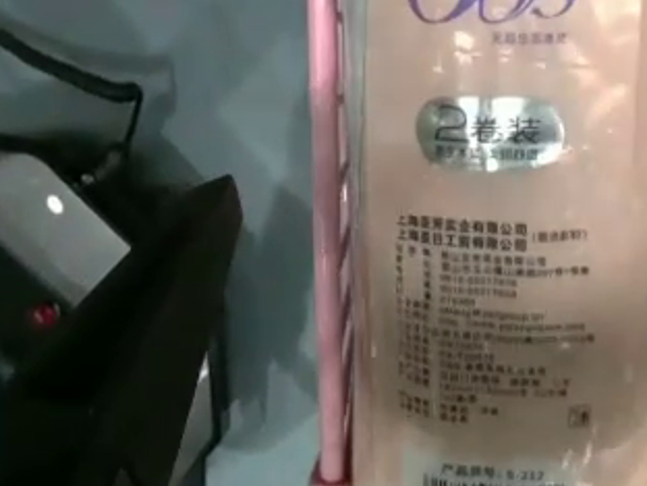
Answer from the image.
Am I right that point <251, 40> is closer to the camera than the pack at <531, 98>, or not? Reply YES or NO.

NO

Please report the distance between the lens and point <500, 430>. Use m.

~0.135 meters

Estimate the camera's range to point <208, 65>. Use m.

~0.865 meters

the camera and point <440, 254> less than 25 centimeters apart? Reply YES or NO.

YES

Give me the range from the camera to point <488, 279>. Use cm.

~12.7 centimeters

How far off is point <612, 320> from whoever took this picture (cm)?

~12.6 centimeters

